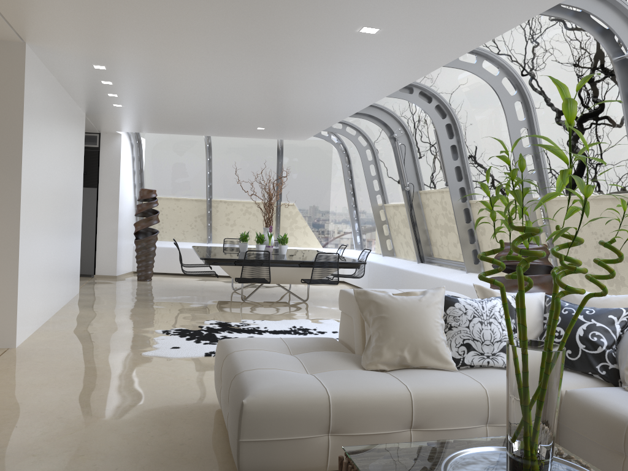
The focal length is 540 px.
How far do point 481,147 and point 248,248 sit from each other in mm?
5007

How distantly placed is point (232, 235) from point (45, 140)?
6.48m

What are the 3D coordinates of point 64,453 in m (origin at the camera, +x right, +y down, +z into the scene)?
(-1.38, 1.21, 3.01)

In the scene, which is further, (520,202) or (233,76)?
(233,76)

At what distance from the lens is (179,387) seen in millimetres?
4264

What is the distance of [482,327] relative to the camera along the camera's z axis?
342 cm

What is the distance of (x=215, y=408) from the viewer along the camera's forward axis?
3.83 meters

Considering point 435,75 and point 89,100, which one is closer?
point 435,75

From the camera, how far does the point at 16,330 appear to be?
521cm

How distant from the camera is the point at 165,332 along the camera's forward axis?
618 centimetres

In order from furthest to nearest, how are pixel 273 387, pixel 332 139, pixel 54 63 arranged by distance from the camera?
pixel 332 139 > pixel 54 63 > pixel 273 387

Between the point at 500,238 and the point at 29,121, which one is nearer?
the point at 29,121

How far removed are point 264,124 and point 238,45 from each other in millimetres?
4102

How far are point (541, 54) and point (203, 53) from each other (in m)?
3.30

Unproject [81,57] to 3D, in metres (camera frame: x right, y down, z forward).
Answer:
(-2.36, -1.81, 5.53)

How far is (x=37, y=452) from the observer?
3013 millimetres

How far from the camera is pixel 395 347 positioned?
3281 mm

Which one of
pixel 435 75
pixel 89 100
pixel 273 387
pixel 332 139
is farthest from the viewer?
pixel 332 139

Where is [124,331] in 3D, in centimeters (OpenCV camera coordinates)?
(-214, 109, 616)

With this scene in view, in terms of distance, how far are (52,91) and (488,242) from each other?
227 inches

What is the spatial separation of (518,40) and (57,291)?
20.4ft

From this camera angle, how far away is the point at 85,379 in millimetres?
4352

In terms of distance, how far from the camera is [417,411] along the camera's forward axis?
9.50 feet
